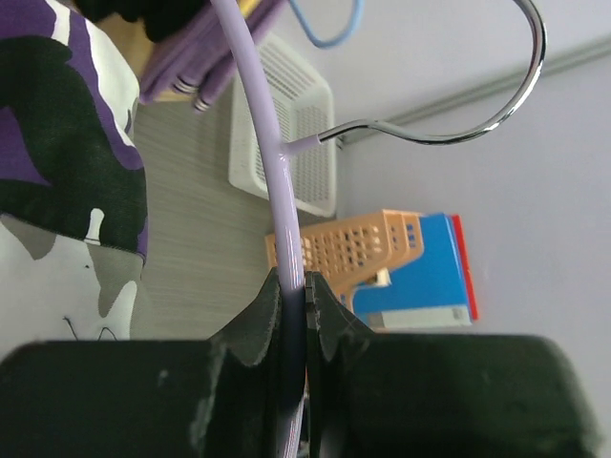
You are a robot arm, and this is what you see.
Query: How far is the spot at (x=233, y=146) from where the picture was taken in cm?
Result: 74.0 centimeters
Query: How far is the spot at (x=193, y=46) from where the picture was taken in cm?
Result: 38.7 centimeters
Query: Which is more close to camera, the spot at (x=393, y=270) or the spot at (x=37, y=295)?
Result: the spot at (x=37, y=295)
Query: What distance is the spot at (x=343, y=274) from the camera at in cm?
Result: 69.2 centimeters
